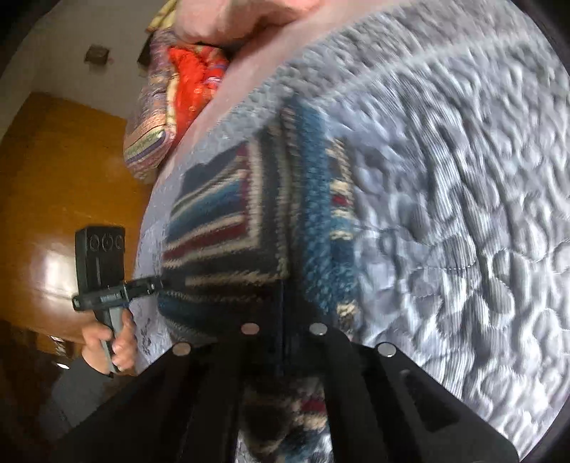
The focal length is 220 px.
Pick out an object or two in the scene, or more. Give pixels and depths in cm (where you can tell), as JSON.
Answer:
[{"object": "red patterned folded blanket", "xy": [167, 103], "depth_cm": 56.8}, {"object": "wooden wardrobe", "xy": [46, 199]}, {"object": "quilt", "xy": [463, 213], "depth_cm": 10.5}]

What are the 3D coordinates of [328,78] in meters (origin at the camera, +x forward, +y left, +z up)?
(0.221, -0.053, 0.195)

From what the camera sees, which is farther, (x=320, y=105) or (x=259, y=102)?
(x=259, y=102)

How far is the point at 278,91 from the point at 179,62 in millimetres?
619

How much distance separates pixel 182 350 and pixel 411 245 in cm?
14.0

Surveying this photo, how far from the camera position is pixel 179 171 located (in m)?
0.584

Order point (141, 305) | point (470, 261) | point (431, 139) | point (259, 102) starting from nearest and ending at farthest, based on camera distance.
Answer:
point (470, 261) < point (431, 139) < point (259, 102) < point (141, 305)

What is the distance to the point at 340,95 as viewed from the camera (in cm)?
20.1

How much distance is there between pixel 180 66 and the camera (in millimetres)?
567

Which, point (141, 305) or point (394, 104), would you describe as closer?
point (394, 104)

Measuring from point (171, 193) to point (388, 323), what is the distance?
0.622 m

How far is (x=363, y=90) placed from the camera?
0.180 metres

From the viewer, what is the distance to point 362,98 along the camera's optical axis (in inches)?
7.05

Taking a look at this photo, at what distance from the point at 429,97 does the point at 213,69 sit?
2.558 ft

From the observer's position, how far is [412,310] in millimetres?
117

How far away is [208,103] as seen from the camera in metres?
0.619

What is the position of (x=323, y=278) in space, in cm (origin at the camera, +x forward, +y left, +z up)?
(13.8, -2.3, -2.9)

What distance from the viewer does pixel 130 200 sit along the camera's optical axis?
1714mm
